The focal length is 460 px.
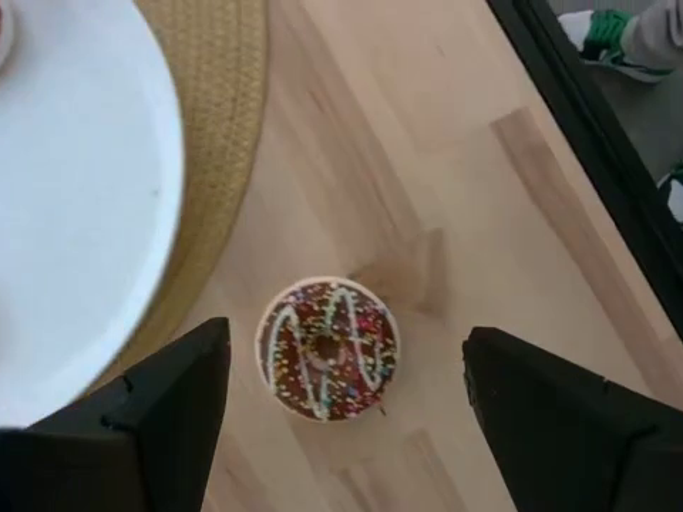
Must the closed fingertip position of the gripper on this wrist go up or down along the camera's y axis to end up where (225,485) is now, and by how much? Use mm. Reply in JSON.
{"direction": "down", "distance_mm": 63}

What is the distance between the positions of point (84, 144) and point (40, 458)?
0.456ft

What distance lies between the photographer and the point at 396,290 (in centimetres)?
17.1

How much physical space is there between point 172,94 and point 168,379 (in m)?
0.11

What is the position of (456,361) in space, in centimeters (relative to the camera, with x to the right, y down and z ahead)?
(4.1, 3.9, 17.0)

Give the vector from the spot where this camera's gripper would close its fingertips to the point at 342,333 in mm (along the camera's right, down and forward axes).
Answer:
(-2, 6, 45)

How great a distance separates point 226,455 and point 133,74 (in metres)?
0.14

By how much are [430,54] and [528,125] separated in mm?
46

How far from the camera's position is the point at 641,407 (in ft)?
0.23

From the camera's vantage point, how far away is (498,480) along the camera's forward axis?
0.17 meters

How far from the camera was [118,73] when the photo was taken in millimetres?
147

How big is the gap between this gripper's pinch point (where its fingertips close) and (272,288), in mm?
65

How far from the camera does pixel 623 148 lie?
7.03 inches

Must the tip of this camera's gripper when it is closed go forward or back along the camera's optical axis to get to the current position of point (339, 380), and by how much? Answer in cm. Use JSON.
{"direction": "forward", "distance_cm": 4.2}

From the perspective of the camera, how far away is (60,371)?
0.14m

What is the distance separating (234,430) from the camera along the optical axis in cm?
16.3

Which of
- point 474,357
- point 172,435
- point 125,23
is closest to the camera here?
point 172,435

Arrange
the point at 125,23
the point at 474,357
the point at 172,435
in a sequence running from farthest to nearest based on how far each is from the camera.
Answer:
the point at 125,23 > the point at 474,357 > the point at 172,435

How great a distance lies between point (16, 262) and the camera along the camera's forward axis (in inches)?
5.93

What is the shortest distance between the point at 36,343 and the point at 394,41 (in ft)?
0.55

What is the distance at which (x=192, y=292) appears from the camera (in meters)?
0.17

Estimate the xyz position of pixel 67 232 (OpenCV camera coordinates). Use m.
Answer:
(-0.093, -0.008, 0.150)

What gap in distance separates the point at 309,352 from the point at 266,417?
33 mm

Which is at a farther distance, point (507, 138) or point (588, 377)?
point (507, 138)

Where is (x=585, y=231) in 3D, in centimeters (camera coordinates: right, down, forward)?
(9.0, -0.9, 17.7)

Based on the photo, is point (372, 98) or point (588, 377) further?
point (372, 98)

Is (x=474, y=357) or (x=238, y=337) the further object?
(x=238, y=337)
